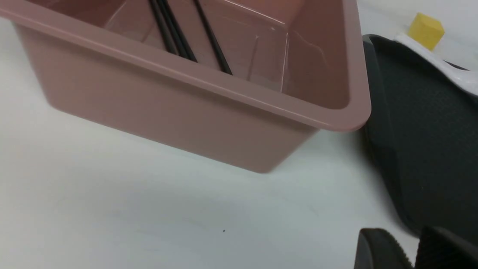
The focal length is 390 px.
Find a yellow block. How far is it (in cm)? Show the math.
Location: (425, 29)
Edge pixels: (412, 21), (440, 40)
Size in pixels = √((440 - 412)² + (40 - 21)²) = 34 px
True size ≈ 4.4 cm
Distance from the camera = focal length · true size / size in pixels = 390 · 4.4 / 34 = 50.5 cm
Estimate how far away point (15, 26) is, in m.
0.195
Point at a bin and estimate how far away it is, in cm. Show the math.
Location: (217, 125)
Edge pixels: (41, 86), (367, 86)
Size in pixels = 367 - 41 = 326 px
True size ≈ 20.1 cm
Distance from the camera = focal length · true size / size in pixels = 390 · 20.1 / 326 = 24.0 cm
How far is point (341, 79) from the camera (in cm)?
25.4
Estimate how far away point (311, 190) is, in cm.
29.6
